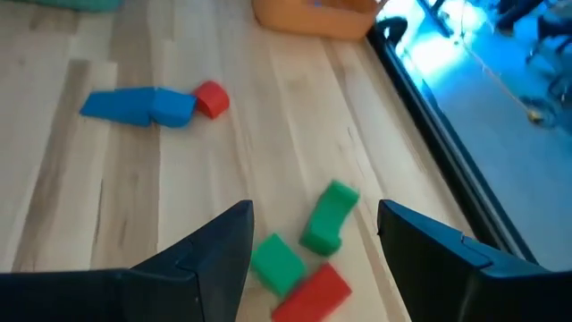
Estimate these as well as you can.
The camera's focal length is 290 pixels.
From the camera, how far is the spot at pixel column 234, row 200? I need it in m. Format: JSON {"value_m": 0.261}
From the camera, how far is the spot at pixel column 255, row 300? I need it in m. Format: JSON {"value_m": 0.220}
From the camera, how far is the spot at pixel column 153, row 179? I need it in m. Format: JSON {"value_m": 0.250}
